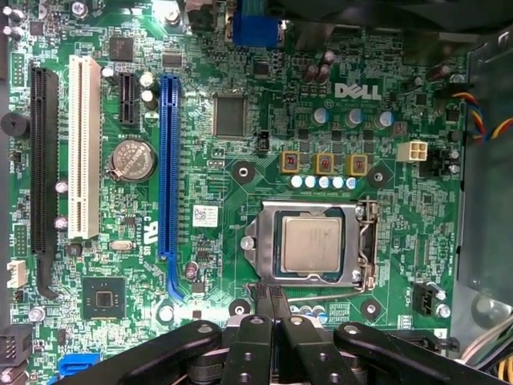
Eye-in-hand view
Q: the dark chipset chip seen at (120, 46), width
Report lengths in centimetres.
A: 1.2 cm
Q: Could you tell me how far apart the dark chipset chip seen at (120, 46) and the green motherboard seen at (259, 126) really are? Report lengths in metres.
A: 0.082 m
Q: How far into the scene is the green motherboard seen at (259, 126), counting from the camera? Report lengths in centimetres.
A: 17.0 cm
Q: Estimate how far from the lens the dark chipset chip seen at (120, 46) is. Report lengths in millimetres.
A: 161 mm
